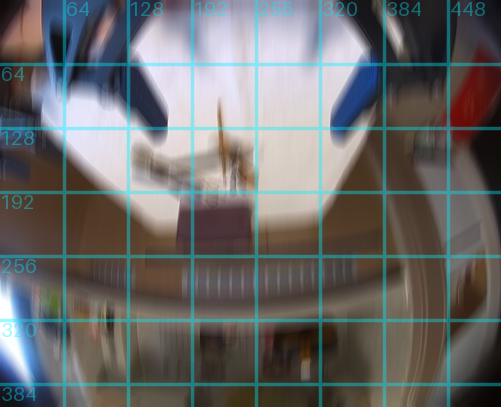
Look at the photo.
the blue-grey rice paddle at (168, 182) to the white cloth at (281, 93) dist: 275 millimeters
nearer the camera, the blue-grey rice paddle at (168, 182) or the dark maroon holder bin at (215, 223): the blue-grey rice paddle
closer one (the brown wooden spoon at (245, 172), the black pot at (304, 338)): the brown wooden spoon
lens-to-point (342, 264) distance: 562 millimeters
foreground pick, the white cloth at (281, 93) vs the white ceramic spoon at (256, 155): the white cloth
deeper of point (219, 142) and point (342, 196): point (342, 196)
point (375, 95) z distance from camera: 64 millimeters
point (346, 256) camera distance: 573 millimeters
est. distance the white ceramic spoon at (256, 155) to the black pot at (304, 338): 714 millimeters
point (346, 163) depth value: 350 millimeters
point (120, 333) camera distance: 729 millimeters
